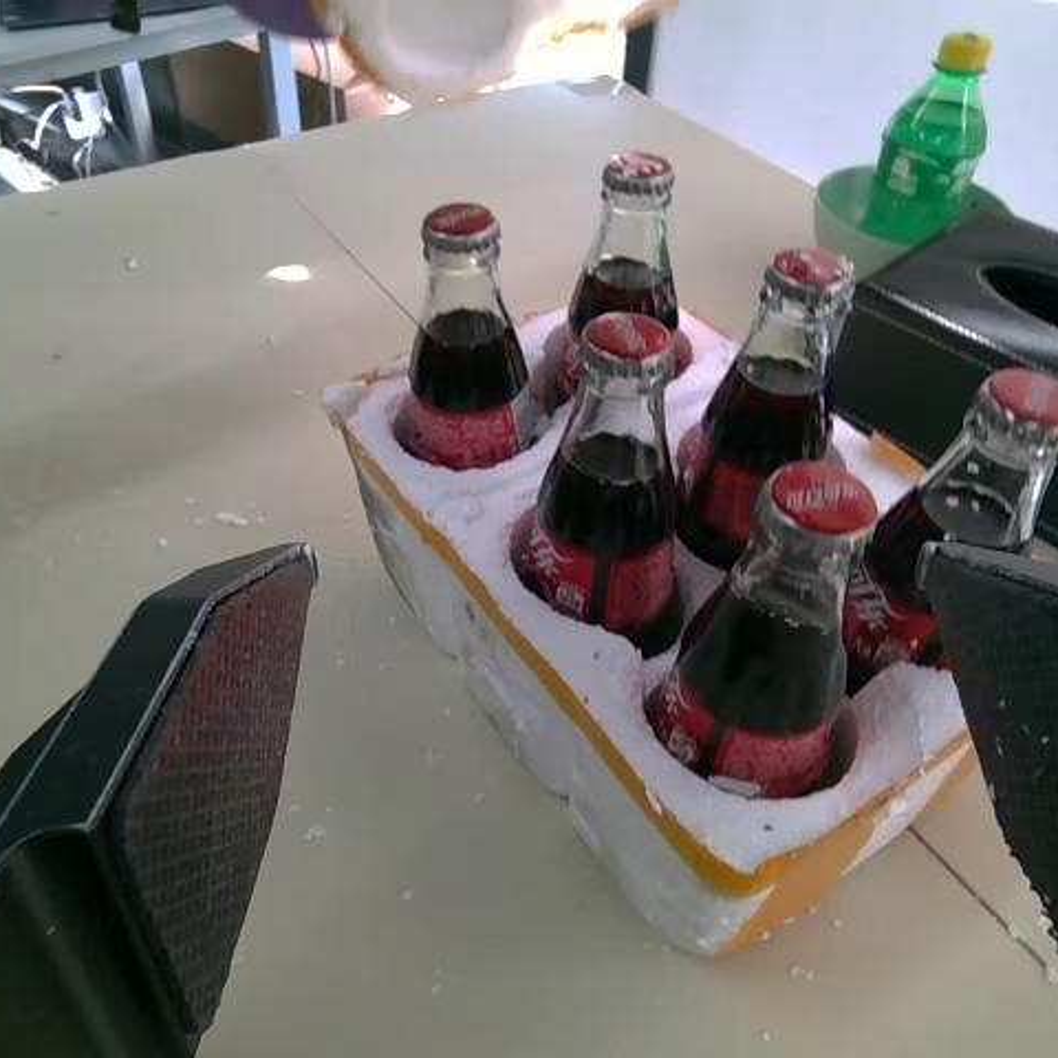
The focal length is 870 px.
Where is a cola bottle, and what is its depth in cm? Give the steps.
Location: (594, 549)
Opposite edges: (586, 325), (599, 625)
Span in the image = √((599 - 586)² + (625 - 325)²) = 300 px
Physical span ≈ 9.5 cm
Distance from the camera = focal length × physical span / span in the image = 870 × 9.5 / 300 = 27.6 cm
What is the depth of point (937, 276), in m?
0.463
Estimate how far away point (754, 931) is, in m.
0.275
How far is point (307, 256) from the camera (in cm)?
62.7
